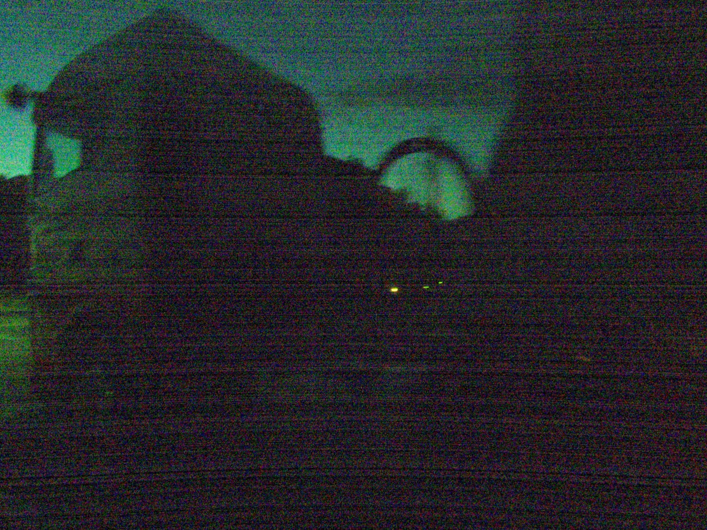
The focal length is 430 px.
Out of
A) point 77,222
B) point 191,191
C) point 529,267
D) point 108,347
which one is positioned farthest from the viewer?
point 77,222

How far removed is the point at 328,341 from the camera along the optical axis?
355 cm

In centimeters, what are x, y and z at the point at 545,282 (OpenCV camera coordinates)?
(113, 10, 257)

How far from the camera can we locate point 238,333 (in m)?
3.13

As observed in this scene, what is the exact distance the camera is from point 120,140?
3.42 metres

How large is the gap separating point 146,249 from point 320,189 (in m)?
1.65

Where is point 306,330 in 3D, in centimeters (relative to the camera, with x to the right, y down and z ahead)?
(-46, 61, 419)

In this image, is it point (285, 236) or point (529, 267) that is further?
point (285, 236)

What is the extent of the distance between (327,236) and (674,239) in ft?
9.28

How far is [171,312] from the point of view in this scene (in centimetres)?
305

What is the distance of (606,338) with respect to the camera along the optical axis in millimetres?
2437

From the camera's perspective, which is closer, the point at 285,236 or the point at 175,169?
the point at 175,169

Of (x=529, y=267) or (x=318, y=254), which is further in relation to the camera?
(x=318, y=254)

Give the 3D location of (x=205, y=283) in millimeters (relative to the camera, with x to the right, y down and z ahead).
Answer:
(-1022, 125, 2964)

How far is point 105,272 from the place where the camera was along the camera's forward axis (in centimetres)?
354

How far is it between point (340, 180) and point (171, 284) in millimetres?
2079

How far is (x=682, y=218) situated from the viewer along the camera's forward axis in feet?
7.23

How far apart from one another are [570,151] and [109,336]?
3.59 metres

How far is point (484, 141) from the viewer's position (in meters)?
2.71

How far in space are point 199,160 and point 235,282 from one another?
0.86 meters

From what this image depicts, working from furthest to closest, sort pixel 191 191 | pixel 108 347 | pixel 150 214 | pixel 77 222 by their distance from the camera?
1. pixel 77 222
2. pixel 108 347
3. pixel 150 214
4. pixel 191 191

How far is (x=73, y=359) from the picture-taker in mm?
3732

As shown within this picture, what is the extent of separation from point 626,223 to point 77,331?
414cm
